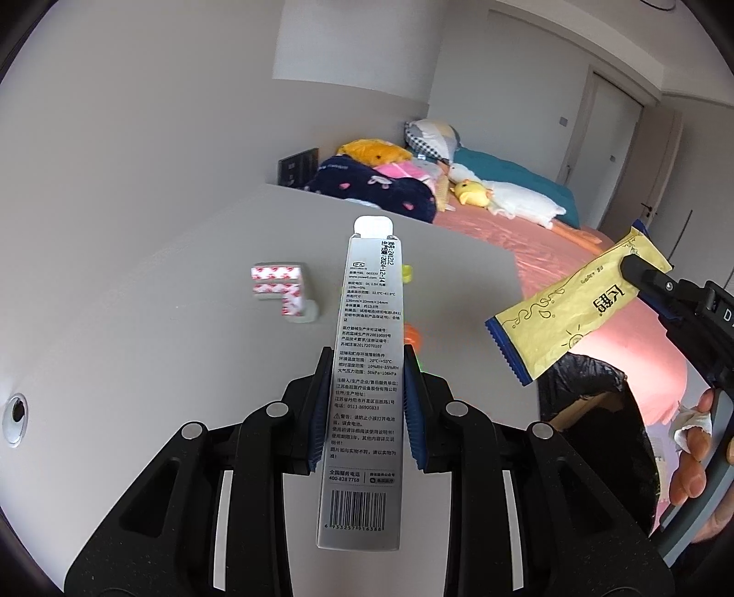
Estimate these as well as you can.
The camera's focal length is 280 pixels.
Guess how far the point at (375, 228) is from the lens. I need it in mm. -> 150
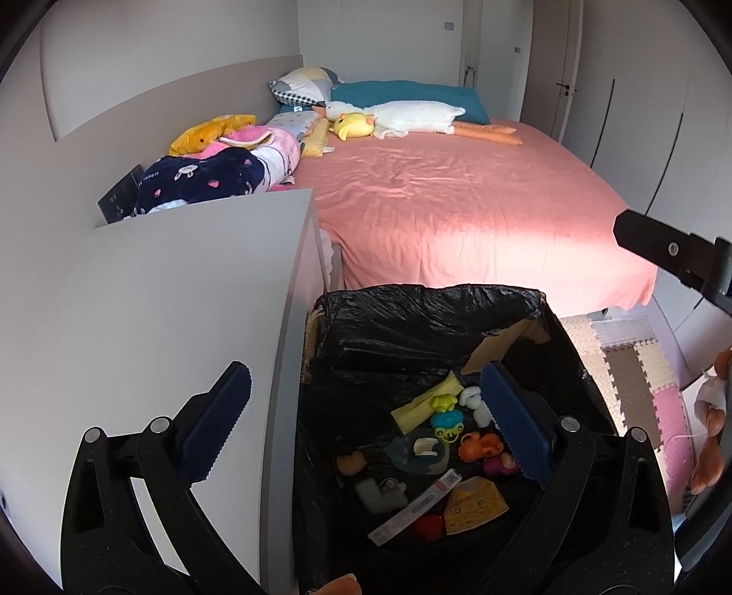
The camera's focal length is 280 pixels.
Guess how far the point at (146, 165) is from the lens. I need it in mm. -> 502
